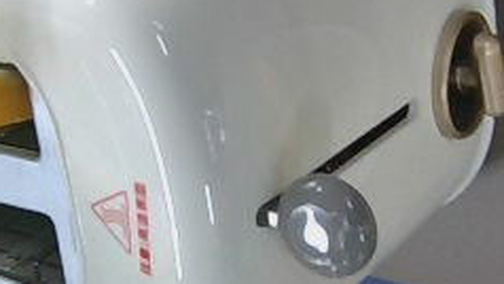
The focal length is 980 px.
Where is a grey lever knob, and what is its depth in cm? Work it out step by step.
Position in the image: (327, 223)
Opposite edges: (290, 186), (364, 261)
Size in pixels = √((364 − 290)² + (261 − 186)²) = 105 px
True size ≈ 2.3 cm
Depth = focal length × true size ÷ size in pixels = 980 × 2.3 ÷ 105 = 21.5 cm
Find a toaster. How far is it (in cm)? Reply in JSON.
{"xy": [242, 26], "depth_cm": 22.5}
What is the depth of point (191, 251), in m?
0.224
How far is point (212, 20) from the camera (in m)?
0.221
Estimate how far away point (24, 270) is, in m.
0.289
